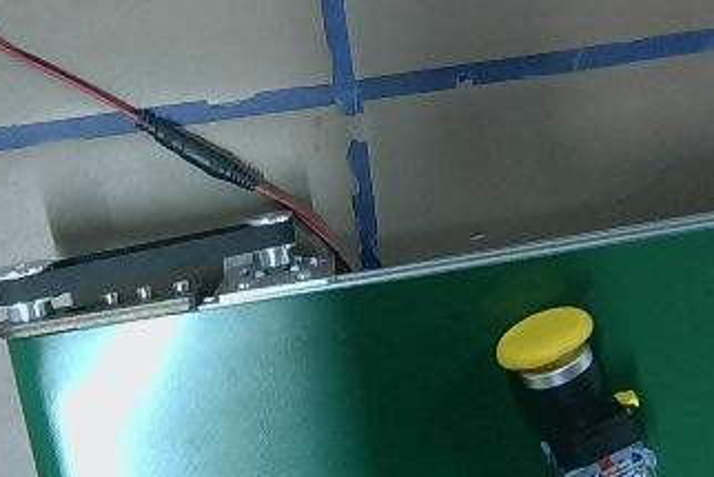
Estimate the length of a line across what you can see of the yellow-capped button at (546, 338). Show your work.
Physical span ≈ 3.8 cm
Edges: (497, 352), (594, 325)
Span in the image = √((594 - 497)² + (352 - 325)²) = 101 px
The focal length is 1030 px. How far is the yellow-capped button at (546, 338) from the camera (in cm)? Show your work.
Depth = focal length · physical span / span in the image = 1030 · 3.8 / 101 = 38.8 cm
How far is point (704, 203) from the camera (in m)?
0.47
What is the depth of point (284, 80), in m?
0.46
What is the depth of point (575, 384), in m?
0.40
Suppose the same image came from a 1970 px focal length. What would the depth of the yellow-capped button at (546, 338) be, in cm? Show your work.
Depth = focal length · physical span / span in the image = 1970 · 3.8 / 101 = 74.1 cm
